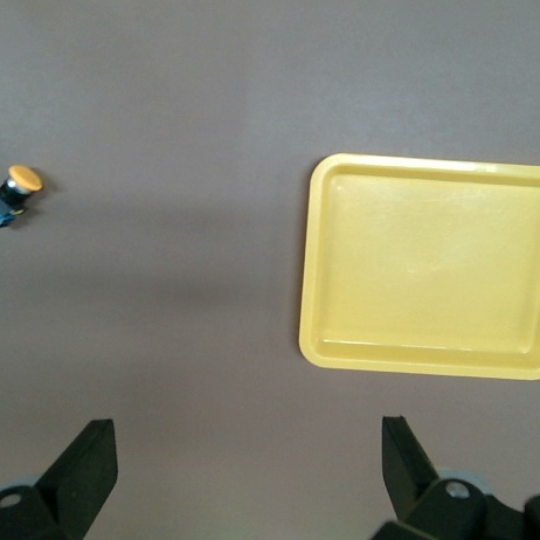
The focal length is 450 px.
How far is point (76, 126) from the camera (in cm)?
54.3
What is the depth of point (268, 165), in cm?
54.9
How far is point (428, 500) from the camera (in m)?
0.102
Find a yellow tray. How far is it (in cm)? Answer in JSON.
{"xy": [444, 264], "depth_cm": 57.1}
